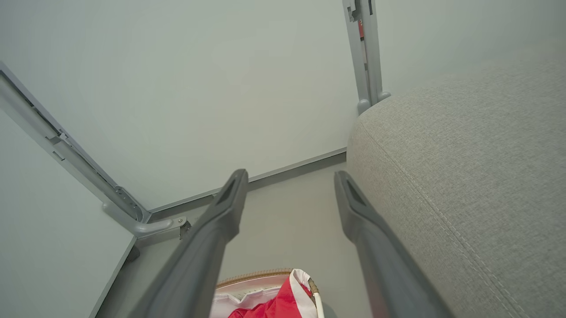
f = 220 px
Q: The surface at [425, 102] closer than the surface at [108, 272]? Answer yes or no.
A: yes
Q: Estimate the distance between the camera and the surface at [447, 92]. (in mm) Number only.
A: 348
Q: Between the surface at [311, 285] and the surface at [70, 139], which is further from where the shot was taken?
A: surface at [70, 139]
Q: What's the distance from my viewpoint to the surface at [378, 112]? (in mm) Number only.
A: 409
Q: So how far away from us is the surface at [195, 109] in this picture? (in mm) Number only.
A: 694
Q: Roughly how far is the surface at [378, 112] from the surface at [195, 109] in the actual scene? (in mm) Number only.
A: 547
